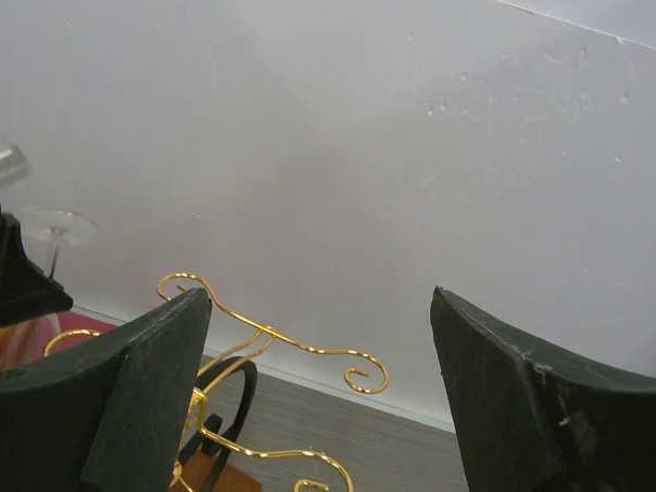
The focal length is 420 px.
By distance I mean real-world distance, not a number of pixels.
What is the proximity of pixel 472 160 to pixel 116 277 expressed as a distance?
562 mm

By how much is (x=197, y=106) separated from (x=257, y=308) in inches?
12.15

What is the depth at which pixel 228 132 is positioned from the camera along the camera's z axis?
0.535m

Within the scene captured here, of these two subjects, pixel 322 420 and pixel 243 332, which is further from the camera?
pixel 243 332

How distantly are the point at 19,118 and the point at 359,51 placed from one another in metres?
0.472

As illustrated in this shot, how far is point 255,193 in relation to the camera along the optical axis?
56.8 cm

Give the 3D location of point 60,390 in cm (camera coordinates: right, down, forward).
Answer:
(-4.3, 2.3, 6.7)

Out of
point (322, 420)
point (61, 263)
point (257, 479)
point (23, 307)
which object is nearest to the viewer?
point (23, 307)

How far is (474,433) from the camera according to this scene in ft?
0.352

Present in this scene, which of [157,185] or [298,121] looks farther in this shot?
[157,185]

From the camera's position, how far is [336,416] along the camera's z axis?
64.8 centimetres

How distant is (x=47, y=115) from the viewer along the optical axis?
1.842ft

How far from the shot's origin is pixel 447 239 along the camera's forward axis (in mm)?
552

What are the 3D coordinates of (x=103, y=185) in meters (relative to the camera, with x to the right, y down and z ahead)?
(-0.322, -0.086, 0.600)

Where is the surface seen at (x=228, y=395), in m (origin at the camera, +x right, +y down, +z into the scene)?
(-0.150, 0.225, 0.632)

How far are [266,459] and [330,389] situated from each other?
16.5 centimetres

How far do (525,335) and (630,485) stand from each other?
0.043 meters

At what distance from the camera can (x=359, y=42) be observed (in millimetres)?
462

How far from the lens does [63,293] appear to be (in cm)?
41.3

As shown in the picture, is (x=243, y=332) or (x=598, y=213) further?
(x=243, y=332)

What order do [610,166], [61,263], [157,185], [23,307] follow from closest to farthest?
1. [23,307]
2. [610,166]
3. [157,185]
4. [61,263]

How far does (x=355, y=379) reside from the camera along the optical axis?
695 millimetres

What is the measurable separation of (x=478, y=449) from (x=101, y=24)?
0.588m
